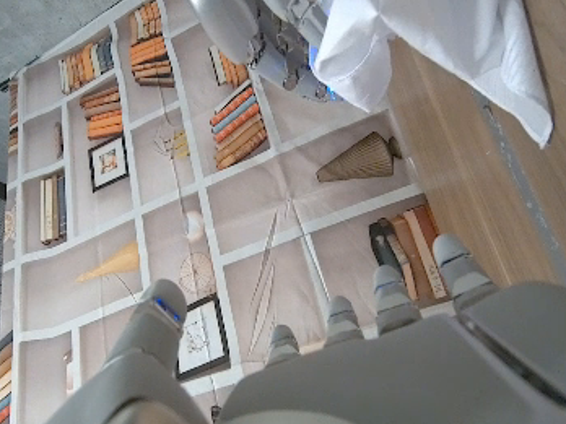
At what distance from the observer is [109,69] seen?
884 mm

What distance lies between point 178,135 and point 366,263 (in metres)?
0.447

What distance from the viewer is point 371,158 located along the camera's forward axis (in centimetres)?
61.4

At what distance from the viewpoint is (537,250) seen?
11.80 inches

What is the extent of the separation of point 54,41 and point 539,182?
120.2 cm

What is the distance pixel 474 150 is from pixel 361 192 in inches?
9.43

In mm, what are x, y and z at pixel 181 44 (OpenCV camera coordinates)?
(-233, -342, 837)

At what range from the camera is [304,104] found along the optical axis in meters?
0.686

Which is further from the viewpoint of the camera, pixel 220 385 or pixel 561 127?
pixel 220 385

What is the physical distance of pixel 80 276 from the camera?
0.681 m

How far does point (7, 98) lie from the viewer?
1241 mm

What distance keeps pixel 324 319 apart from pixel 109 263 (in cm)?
42.5

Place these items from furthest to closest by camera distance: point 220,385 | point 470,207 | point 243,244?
point 243,244
point 220,385
point 470,207

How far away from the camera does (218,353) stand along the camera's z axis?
55.4cm

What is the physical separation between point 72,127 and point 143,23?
29.0cm

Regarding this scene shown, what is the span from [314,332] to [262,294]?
0.326 feet

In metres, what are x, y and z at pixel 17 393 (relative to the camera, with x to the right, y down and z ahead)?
(-0.505, 0.317, 0.623)

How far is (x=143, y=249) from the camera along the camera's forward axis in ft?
2.180

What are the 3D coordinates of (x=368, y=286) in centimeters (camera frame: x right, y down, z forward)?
(12.5, 10.4, 54.1)

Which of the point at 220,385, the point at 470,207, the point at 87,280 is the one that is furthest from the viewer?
the point at 87,280

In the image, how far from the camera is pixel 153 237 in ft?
2.193

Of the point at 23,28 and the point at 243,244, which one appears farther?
the point at 23,28

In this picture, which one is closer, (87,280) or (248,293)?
(248,293)
